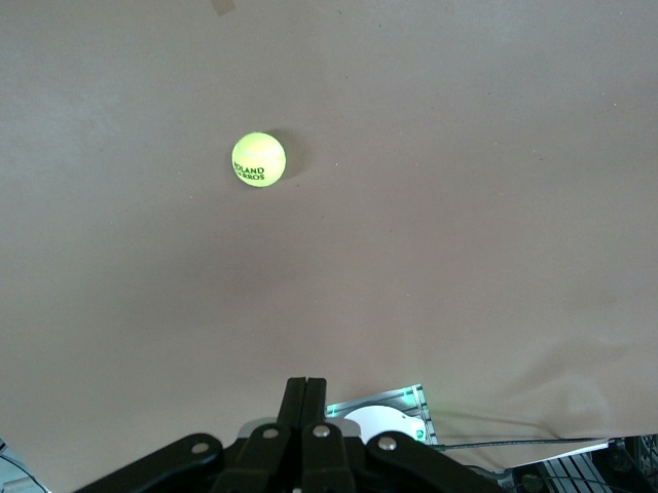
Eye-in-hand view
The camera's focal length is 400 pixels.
Planning a pinch grasp: is the yellow-green tennis ball narrower than the 10 cm finger gap? Yes or no?
Answer: Yes
I'd like the distance from the camera to the yellow-green tennis ball. Reply in plain English.
Answer: The yellow-green tennis ball appears at a camera distance of 47.6 cm.
